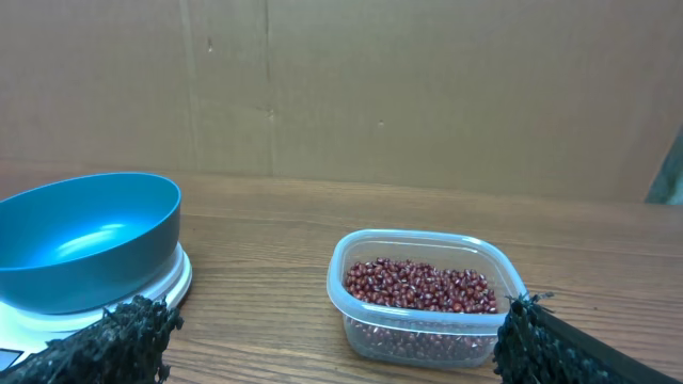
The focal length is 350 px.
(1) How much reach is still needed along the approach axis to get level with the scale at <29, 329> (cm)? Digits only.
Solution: 13.2
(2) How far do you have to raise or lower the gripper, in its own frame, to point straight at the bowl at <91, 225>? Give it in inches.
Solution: 4.7 down
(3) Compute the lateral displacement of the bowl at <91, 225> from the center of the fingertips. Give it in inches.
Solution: 10.7 left
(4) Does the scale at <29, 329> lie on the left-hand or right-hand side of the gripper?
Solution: left
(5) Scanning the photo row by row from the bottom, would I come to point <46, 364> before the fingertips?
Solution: yes
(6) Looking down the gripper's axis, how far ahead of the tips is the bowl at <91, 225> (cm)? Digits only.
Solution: 25.1
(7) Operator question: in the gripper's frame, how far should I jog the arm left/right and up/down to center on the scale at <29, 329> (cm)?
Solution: 25.0 left and 14.6 down
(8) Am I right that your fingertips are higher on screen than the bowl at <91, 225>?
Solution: no
